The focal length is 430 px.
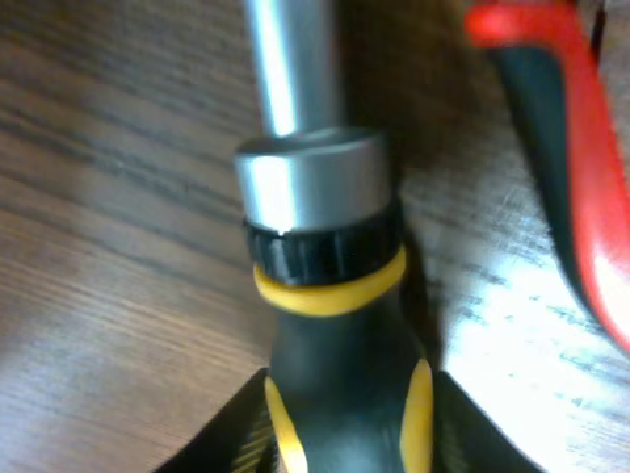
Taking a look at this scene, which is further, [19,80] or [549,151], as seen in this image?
[19,80]

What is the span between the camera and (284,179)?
62 millimetres

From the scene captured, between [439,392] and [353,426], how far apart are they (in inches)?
0.72

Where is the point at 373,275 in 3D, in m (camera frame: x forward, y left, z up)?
(0.067, -0.009, -0.006)

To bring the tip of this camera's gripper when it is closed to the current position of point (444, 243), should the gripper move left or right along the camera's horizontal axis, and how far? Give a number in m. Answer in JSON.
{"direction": "right", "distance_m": 0.017}

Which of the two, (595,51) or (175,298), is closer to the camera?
(595,51)

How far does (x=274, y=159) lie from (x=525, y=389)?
78 mm

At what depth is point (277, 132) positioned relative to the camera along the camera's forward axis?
0.214 feet

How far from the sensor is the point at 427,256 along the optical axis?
3.23 inches

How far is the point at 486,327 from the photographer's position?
0.288ft

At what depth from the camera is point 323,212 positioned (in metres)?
0.062

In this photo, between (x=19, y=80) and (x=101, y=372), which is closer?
(x=19, y=80)

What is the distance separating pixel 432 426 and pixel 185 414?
0.246 feet

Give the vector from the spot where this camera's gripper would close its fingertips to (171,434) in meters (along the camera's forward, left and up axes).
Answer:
(0.034, 0.050, -0.024)

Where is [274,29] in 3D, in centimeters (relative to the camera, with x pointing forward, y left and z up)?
(6.0, 0.5, 2.9)

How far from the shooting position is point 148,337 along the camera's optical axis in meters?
0.109

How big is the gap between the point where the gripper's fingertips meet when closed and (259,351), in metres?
0.025

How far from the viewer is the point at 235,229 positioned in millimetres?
88

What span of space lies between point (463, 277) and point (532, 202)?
2.0 cm

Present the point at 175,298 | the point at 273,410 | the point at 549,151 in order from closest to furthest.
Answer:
the point at 549,151 → the point at 273,410 → the point at 175,298

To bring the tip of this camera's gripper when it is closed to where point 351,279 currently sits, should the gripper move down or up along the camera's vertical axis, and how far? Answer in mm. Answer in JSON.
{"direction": "up", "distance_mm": 28}

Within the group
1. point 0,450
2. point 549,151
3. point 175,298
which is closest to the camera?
point 549,151

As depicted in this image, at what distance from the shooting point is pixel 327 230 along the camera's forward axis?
0.063 metres

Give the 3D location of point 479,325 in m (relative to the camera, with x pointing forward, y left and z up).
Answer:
(0.088, -0.035, -0.019)

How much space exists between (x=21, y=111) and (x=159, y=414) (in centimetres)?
8.5

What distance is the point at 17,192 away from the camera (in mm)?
94

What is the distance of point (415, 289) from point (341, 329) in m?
0.024
